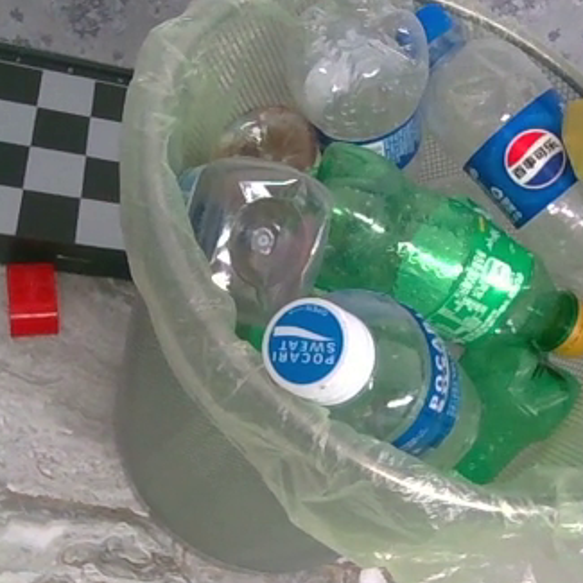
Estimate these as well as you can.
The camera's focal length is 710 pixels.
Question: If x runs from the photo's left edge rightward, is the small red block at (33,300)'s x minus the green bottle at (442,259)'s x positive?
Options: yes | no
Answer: no

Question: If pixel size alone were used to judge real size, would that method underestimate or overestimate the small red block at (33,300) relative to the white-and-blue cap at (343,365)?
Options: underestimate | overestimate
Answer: underestimate

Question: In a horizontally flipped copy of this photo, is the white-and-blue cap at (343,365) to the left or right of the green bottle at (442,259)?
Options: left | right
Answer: right

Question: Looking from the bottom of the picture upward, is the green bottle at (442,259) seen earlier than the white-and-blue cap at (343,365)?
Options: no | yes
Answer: no

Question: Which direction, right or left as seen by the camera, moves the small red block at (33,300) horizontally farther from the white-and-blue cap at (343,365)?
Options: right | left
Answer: left

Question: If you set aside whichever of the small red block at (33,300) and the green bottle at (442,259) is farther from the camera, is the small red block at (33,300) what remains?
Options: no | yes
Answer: no

